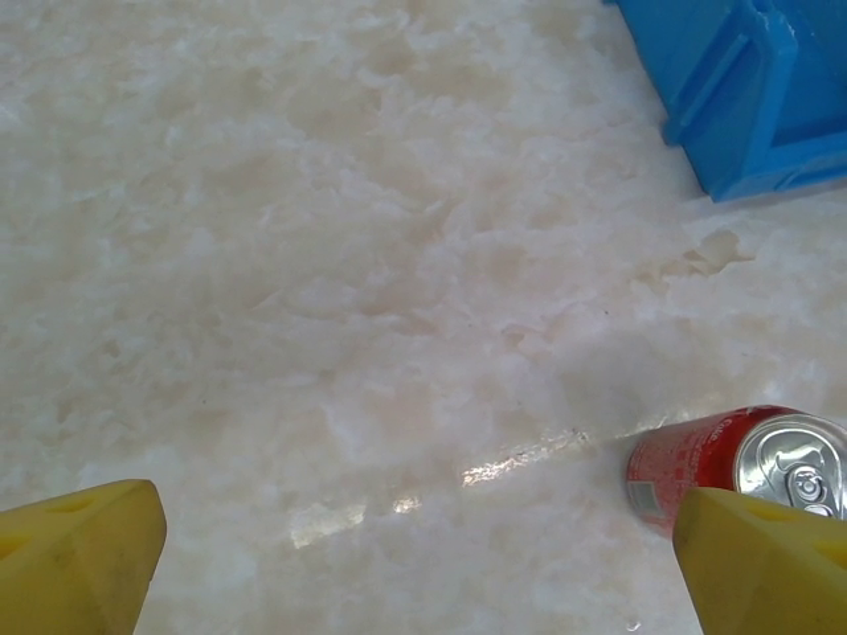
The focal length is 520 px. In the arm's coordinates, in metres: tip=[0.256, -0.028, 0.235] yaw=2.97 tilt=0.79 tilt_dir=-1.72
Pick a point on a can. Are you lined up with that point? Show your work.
Can: at (772, 453)
Spot straight below the gripper: (426, 506)
Error right in the image: about 0.134 m
Error up in the image: about 0.020 m
Image right, in the arm's axes = (cos(yaw), sin(yaw)) = (cos(2.97), sin(2.97)) = (-0.985, 0.171)
Image up, in the arm's axes = (-sin(yaw), cos(yaw)) = (-0.171, -0.985)
Move = error right * image right + error up * image up = 0.134 * (-0.985, 0.171) + 0.020 * (-0.171, -0.985) = (-0.135, 0.003) m
New position = tip + move = (0.256, -0.028) + (-0.135, 0.003) = (0.121, -0.025) m
Length of the move = sqrt((-0.135)^2 + 0.003^2) = 0.135 m
Lined up (within 0.02 m)? 0.135 >= 0.02, so no
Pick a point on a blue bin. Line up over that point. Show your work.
Blue bin: at (748, 73)
Spot straight below the gripper: (426, 506)
Error right in the image: about 0.176 m
Error up in the image: about 0.223 m
Image right, in the arm's axes = (cos(yaw), sin(yaw)) = (cos(2.97), sin(2.97)) = (-0.985, 0.171)
Image up, in the arm's axes = (-sin(yaw), cos(yaw)) = (-0.171, -0.985)
Move = error right * image right + error up * image up = 0.176 * (-0.985, 0.171) + 0.223 * (-0.171, -0.985) = (-0.211, -0.190) m
New position = tip + move = (0.256, -0.028) + (-0.211, -0.190) = (0.045, -0.218) m
Length of the move = sqrt((-0.211)^2 + (-0.190)^2) = 0.284 m
Lined up to begin with (within 0.02 m)? 0.284 >= 0.02, so no
